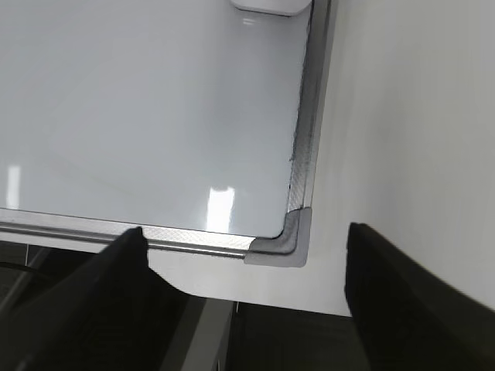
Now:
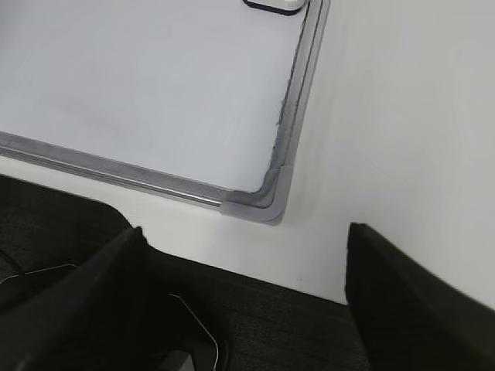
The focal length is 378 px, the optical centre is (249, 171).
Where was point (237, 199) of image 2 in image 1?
[260, 249]
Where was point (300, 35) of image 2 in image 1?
[307, 44]
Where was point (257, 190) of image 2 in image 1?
[278, 234]
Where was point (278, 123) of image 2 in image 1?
[291, 159]
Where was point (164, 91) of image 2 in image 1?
[162, 137]
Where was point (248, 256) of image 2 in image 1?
[277, 295]
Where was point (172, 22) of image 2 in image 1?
[151, 43]
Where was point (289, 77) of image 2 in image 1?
[298, 104]
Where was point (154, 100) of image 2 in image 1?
[153, 150]
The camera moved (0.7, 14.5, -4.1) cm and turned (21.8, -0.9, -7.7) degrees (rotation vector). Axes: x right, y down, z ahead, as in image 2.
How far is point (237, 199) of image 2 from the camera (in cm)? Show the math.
Same point in image 1: (260, 249)
Lens distortion: small
Without the rotation = (260, 249) rotated by (-21.8, 0.9, 7.7) degrees = (245, 422)
Parallax in y = 422 - 199 = 223 px
Pixels from centre = 422 - 171 = 251 px
Depth = (focal length * move down - pixels from centre * move ahead) / parallax = (378 * 14.5 - 251 * (-4.1)) / 223 = (5481 - (-1029.1)) / 223 = 6510.1 / 223 = 29.2 cm
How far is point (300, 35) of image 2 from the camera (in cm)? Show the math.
Same point in image 1: (307, 44)
Lens distortion: small
Without the rotation = (307, 44) rotated by (-21.8, 0.9, 7.7) degrees = (317, 201)
Parallax in y = 201 - 35 = 166 px
Pixels from centre = 201 - 171 = 30 px
Depth = (focal length * move down - pixels from centre * move ahead) / parallax = (378 * 14.5 - 30 * (-4.1)) / 166 = (5481 - (-123)) / 166 = 5604 / 166 = 33.8 cm
